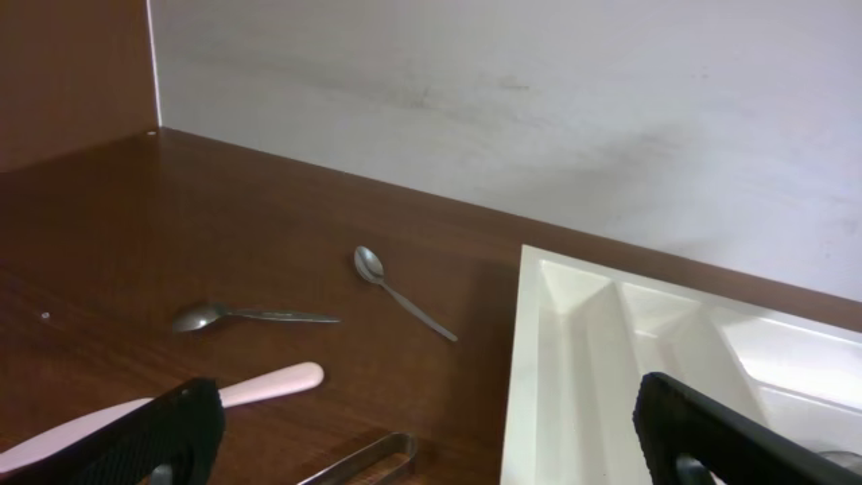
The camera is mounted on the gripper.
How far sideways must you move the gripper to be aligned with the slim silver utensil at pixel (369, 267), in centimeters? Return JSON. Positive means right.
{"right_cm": -6.3}
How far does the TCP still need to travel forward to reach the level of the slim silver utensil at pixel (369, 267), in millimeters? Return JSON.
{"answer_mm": 312}
